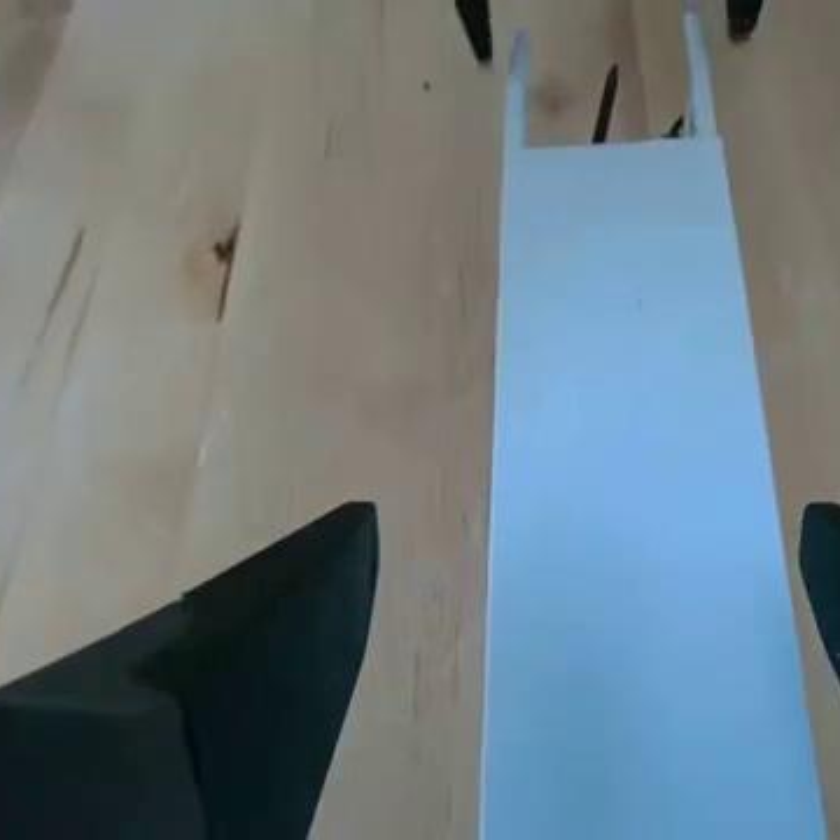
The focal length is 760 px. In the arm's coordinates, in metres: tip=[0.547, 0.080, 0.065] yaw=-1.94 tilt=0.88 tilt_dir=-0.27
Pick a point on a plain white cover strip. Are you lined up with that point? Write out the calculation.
Plain white cover strip: at (647, 722)
Going straight down, the gripper lands at: (604, 592)
Gap right in the picture ≈ 0.006 m
Gap up in the picture ≈ -0.020 m
Picture right, in the arm's axes = (cos(yaw), sin(yaw)) = (cos(-1.94), sin(-1.94)) = (-0.361, -0.933)
Picture up, in the arm's axes = (-sin(yaw), cos(yaw)) = (0.933, -0.361)
Move = gap right * picture right + gap up * picture up = 0.006 * (-0.361, -0.933) + (-0.020) * (0.933, -0.361) = (-0.021, 0.002) m
Goal = tip + move = (0.547, 0.080) + (-0.021, 0.002) = (0.526, 0.082) m
Length of the move = sqrt((-0.021)^2 + 0.002^2) = 0.021 m
Lined up (within 0.02 m)? 0.021 >= 0.02, so no
